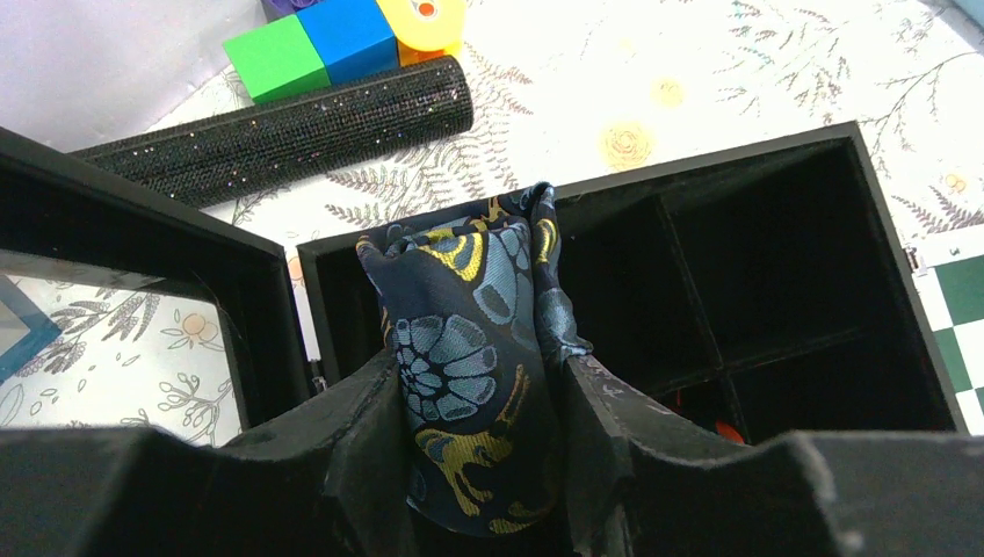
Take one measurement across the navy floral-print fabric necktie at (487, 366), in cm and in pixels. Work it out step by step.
True size ≈ 8.1 cm
Edge pixels: (455, 208), (520, 528)
Size in the image = √((520 - 455)² + (528 - 208)²) = 327 px
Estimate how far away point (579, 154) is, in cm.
28.2
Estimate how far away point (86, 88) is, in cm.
23.4
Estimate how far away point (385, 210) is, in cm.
26.5
